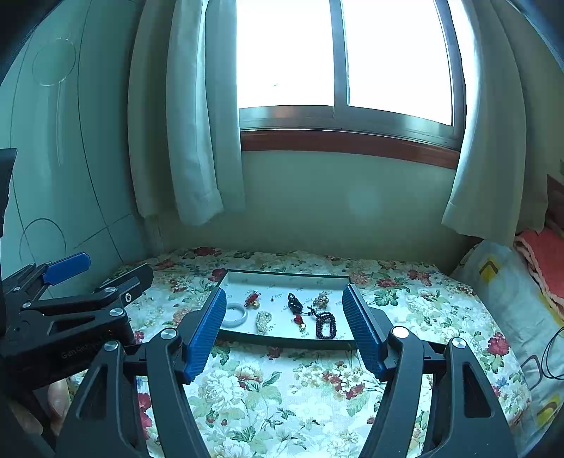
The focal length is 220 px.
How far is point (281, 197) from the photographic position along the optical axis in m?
0.735

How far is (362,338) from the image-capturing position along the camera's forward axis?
89 mm

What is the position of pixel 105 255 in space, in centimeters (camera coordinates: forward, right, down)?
(61.3, -67.9, 7.6)

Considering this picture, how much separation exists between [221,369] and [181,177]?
1.591 ft

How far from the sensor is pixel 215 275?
63.8cm

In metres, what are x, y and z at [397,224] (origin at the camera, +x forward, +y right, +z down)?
(0.708, 0.408, -0.043)

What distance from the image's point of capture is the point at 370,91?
639 mm

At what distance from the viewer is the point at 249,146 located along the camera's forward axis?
675mm

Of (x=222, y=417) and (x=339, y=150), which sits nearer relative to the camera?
(x=222, y=417)

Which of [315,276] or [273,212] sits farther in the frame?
[273,212]

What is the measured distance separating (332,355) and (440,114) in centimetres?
94.1

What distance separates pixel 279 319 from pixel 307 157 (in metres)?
0.496

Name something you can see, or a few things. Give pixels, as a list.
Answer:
- pillow (511,292)

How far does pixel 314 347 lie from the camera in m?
0.373

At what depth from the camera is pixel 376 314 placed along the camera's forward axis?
92 millimetres

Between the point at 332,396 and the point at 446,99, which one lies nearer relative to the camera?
the point at 332,396

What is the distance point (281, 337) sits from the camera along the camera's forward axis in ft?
1.204

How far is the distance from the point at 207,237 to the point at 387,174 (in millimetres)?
713
